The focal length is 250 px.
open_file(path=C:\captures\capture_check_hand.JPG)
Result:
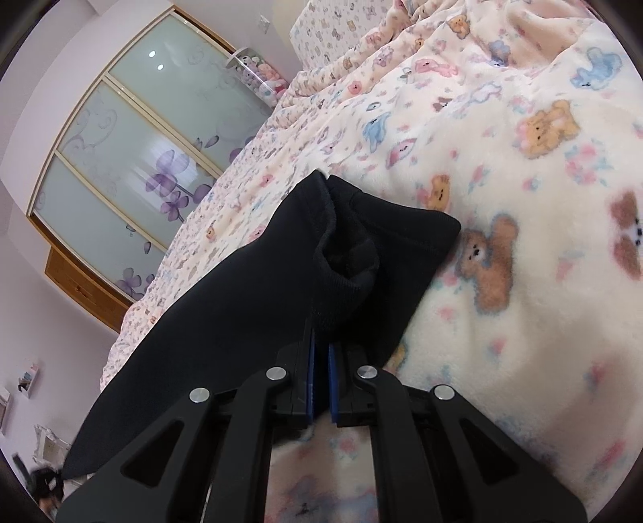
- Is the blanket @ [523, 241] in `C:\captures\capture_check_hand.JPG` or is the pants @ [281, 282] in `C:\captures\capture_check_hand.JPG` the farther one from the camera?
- The pants, I'd say.
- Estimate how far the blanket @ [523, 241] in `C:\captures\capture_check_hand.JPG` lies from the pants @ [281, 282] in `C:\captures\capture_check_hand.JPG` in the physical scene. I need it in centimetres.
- My estimate is 12.5 centimetres.
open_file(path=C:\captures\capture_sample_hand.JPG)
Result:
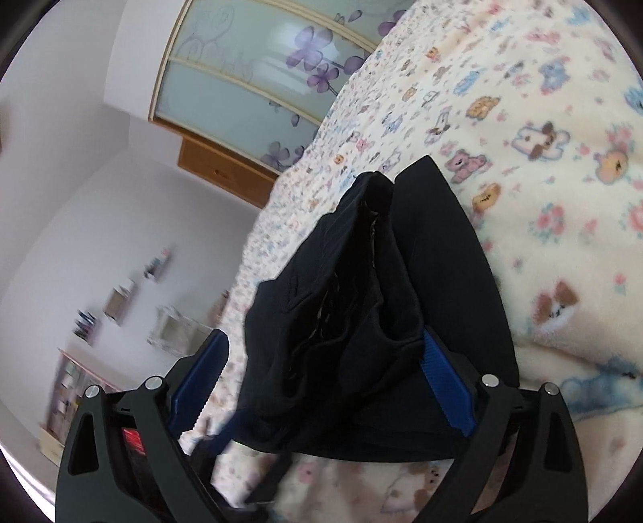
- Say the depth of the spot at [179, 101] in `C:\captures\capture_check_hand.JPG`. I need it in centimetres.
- Around 149.2 centimetres.
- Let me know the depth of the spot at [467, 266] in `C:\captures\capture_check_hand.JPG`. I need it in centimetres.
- The spot at [467, 266] in `C:\captures\capture_check_hand.JPG` sits about 8.3 centimetres away.
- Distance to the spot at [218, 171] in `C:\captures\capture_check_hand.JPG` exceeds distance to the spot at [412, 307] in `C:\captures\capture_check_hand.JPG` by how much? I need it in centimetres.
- About 178.1 centimetres.
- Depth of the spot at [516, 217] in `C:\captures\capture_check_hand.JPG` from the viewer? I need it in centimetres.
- I'd estimate 6.5 centimetres.
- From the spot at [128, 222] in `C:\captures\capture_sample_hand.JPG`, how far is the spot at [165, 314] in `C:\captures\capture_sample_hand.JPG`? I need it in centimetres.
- I'd say 134.5 centimetres.
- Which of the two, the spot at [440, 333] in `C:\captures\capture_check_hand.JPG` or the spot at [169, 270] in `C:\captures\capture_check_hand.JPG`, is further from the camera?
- Probably the spot at [169, 270] in `C:\captures\capture_check_hand.JPG`.
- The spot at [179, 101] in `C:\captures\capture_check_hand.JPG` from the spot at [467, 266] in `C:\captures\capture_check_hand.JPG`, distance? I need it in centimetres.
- It's about 230.6 centimetres.
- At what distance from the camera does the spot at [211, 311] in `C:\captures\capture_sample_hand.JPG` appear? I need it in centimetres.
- 234.4 centimetres, roughly.
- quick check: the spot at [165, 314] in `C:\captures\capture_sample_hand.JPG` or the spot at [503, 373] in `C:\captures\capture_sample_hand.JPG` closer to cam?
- That's the spot at [503, 373] in `C:\captures\capture_sample_hand.JPG`.
